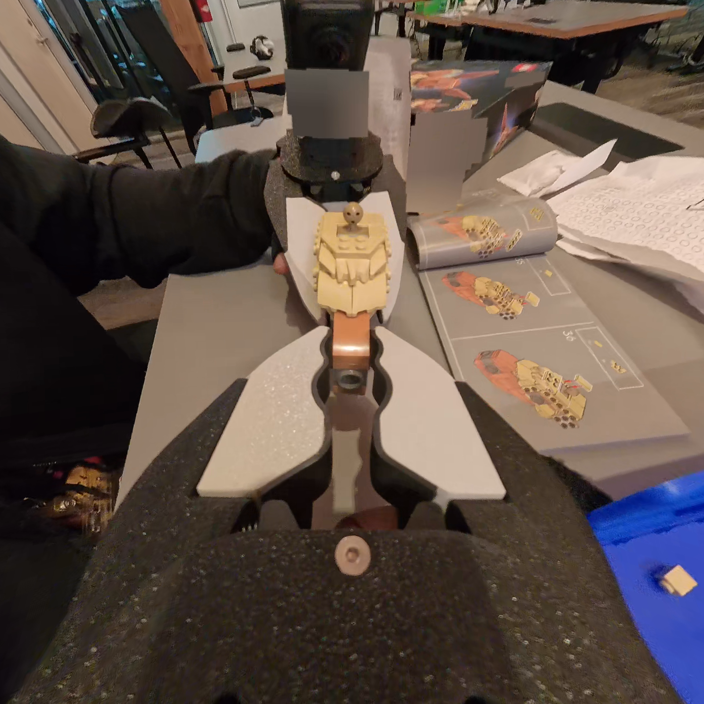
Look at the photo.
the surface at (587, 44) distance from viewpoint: 1.8 m
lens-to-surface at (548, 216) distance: 0.3 m
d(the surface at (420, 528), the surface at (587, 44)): 3.0 m
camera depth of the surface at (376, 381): 0.1 m
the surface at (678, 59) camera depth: 3.2 m
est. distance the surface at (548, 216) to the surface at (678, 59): 5.4 m
